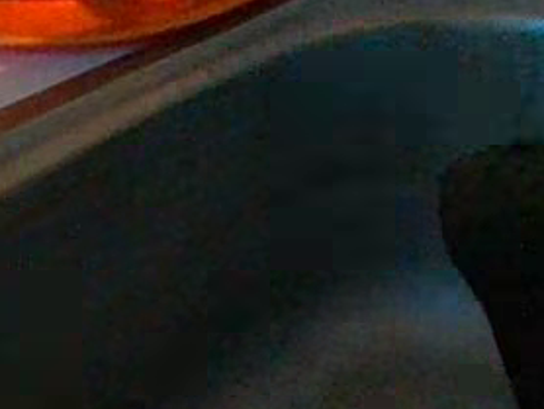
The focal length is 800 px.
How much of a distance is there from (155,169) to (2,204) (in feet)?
0.23

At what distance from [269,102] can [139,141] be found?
0.222 feet

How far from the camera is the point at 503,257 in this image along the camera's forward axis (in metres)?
0.10

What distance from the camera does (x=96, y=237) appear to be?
0.29m

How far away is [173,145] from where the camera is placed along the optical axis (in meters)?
0.31

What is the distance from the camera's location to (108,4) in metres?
0.36

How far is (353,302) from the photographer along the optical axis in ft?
1.34

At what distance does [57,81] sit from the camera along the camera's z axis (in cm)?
30.5

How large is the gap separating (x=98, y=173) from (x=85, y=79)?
4.5 cm

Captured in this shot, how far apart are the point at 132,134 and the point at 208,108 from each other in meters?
0.04

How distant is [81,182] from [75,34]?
82mm

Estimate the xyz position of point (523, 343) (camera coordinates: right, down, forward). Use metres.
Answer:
(0.026, 0.014, 0.091)

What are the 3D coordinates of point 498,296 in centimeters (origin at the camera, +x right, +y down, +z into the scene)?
(2.5, 1.0, 9.6)

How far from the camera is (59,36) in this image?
321 mm

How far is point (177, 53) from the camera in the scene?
12.69 inches

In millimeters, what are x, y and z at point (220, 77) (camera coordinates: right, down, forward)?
(-21, -52, 318)

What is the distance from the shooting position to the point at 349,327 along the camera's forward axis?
16.09 inches
